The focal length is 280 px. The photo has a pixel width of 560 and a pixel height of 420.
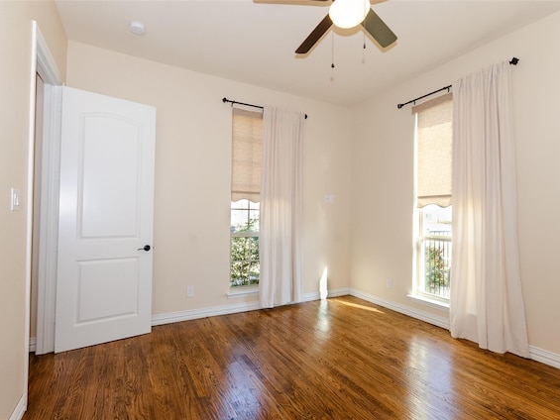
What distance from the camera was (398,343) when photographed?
2.82 m

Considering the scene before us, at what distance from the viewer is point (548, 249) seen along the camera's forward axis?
251cm

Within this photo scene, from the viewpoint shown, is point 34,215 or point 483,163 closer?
point 34,215

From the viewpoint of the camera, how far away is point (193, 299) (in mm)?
3357

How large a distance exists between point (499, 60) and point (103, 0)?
11.8ft

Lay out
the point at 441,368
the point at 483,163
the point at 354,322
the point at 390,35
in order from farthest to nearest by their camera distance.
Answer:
1. the point at 354,322
2. the point at 483,163
3. the point at 441,368
4. the point at 390,35

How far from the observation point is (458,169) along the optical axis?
3.06m

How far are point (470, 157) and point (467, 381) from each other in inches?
79.8

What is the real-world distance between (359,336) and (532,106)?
8.72 ft

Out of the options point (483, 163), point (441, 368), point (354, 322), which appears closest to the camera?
point (441, 368)

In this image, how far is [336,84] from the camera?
3787 millimetres

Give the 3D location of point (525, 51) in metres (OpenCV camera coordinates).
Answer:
(2.20, -1.43, 2.65)

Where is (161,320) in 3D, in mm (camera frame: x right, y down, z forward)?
(-1345, 1244, 3130)

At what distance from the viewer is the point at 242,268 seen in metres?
3.79

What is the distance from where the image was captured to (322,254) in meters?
4.34

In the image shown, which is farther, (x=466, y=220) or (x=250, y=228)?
(x=250, y=228)

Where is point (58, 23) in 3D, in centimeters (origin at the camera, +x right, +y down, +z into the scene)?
(-194, -163, 239)

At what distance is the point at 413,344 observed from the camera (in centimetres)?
280

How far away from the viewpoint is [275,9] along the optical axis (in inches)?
94.3

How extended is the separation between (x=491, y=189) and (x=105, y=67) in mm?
4059

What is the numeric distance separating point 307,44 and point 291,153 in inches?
71.3

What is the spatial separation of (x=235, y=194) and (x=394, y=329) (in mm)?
2416

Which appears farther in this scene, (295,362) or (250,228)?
(250,228)
